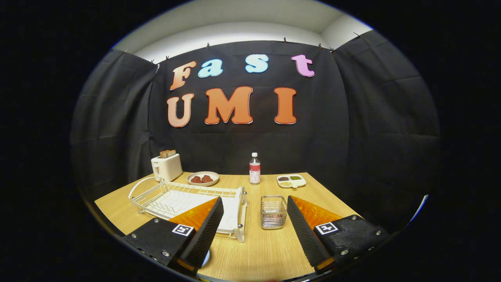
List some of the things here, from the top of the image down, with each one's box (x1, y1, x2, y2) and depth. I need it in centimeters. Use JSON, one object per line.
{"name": "blue letter", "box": [245, 54, 269, 73], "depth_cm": 79.1}
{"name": "pink letter", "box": [291, 54, 315, 77], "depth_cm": 75.6}
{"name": "blue letter", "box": [198, 59, 223, 78], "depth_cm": 82.5}
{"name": "orange letter", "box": [170, 61, 196, 90], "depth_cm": 85.2}
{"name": "orange letter", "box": [205, 87, 253, 125], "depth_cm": 83.2}
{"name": "orange letter", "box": [274, 87, 297, 124], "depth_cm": 82.3}
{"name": "orange letter", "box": [167, 94, 194, 127], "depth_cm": 91.1}
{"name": "plastic bottle", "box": [249, 152, 261, 184], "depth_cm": 63.7}
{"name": "white toaster", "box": [151, 154, 183, 182], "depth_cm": 63.0}
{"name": "white dish rack", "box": [128, 177, 247, 242], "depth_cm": 40.7}

